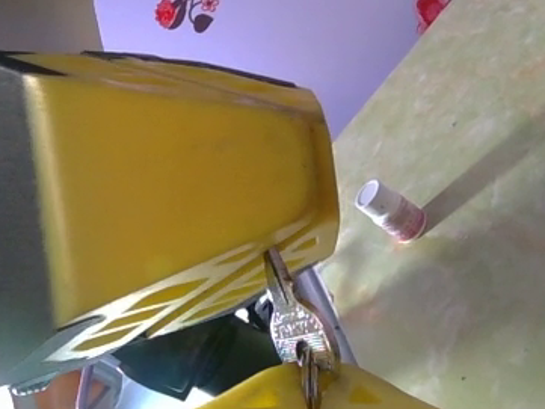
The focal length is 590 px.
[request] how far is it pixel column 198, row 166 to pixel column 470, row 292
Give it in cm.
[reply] 32.9 centimetres
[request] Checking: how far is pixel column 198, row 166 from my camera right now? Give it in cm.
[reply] 7.5 centimetres
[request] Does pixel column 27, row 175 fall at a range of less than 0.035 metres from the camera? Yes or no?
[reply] no
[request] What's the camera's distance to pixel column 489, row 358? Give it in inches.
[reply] 12.9 inches
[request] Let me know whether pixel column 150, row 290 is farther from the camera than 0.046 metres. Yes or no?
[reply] yes
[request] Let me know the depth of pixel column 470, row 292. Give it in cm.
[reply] 36.9 centimetres
